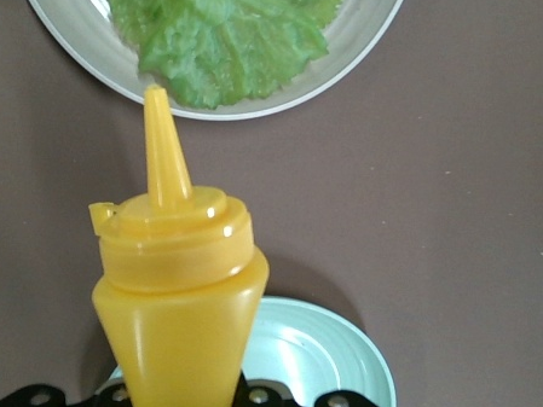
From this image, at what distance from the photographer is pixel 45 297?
278 millimetres

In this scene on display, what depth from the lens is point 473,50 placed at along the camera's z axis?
28.7 cm

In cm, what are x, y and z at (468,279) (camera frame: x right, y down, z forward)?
(13.7, 5.3, 33.8)

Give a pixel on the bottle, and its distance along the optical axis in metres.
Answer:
(173,298), 0.099 metres

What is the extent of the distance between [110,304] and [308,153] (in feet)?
0.659

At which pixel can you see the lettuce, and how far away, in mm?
[221, 9], 212 mm

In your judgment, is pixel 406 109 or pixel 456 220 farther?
pixel 456 220

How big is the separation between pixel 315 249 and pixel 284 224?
0.027 meters

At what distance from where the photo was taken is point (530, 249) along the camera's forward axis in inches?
13.41

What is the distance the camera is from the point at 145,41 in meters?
0.218

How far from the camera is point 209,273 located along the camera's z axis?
103 mm

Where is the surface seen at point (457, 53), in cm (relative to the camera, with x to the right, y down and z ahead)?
(11.1, -9.0, 28.5)

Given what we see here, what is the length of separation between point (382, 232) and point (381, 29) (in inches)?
5.08

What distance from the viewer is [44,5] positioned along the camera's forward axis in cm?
21.0

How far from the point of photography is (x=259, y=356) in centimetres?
31.3

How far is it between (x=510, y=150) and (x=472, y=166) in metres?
0.028

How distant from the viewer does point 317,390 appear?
0.331 meters

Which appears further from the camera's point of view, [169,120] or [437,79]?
[437,79]

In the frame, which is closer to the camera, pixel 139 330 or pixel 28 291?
pixel 139 330
